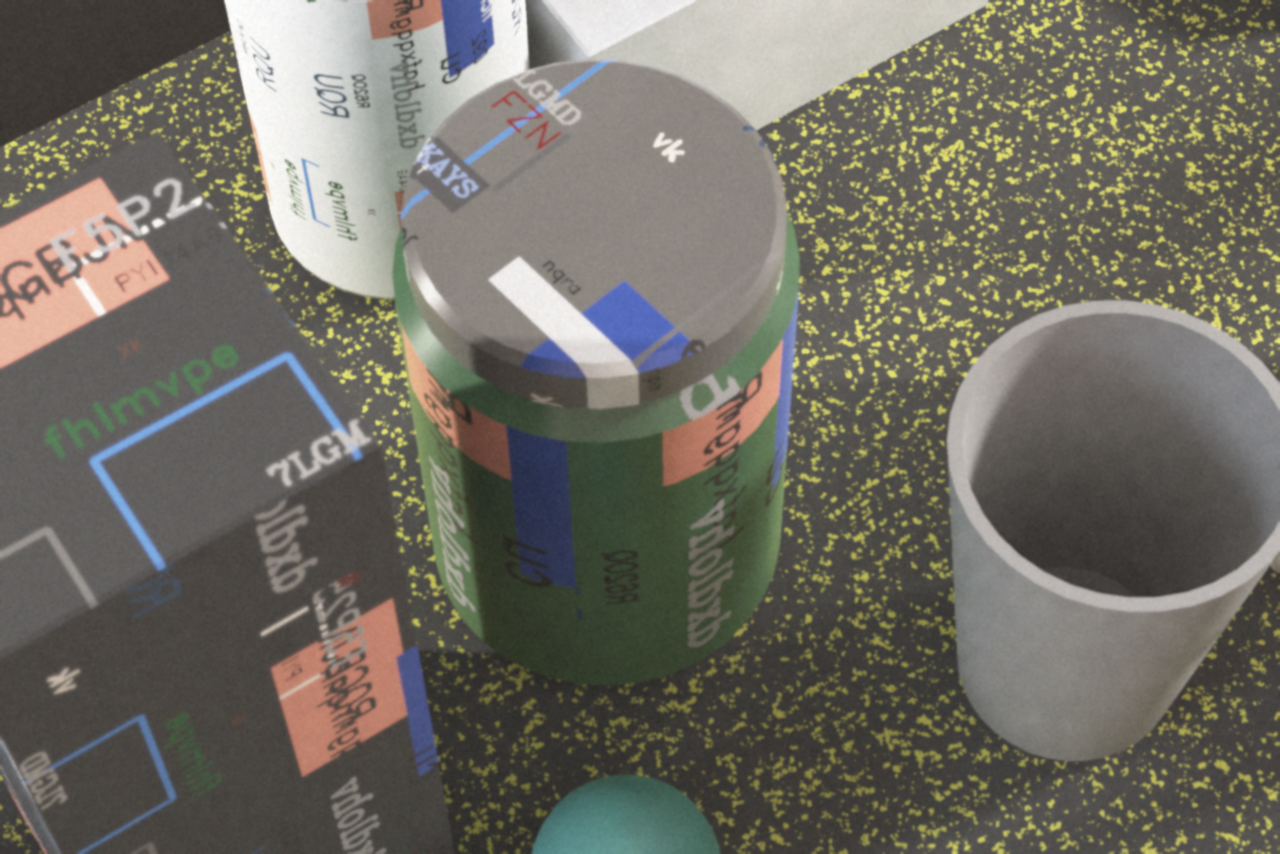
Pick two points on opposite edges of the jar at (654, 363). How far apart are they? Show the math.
Actual span ≈ 7.7 cm
Opposite edges: (411, 402), (794, 341)
Span in the image = √((794 − 411)² + (402 − 341)²) = 388 px
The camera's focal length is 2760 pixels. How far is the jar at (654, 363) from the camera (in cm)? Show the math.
Depth = focal length × actual span ÷ span in the image = 2760 × 7.7 ÷ 388 = 54.8 cm
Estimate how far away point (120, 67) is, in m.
1.268
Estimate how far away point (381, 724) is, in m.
0.502
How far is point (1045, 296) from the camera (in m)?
0.670
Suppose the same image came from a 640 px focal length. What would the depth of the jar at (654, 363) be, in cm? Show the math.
Depth = focal length × actual span ÷ span in the image = 640 × 7.7 ÷ 388 = 12.7 cm
